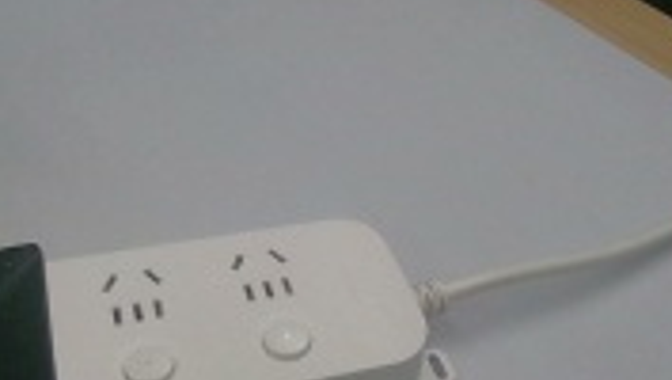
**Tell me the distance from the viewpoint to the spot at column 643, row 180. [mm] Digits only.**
383

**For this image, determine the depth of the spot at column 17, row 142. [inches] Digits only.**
14.2

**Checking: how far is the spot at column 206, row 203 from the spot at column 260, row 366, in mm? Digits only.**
114

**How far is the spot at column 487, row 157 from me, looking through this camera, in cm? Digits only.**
38.6

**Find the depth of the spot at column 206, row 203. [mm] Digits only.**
343

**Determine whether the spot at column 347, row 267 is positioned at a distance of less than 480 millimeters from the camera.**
yes

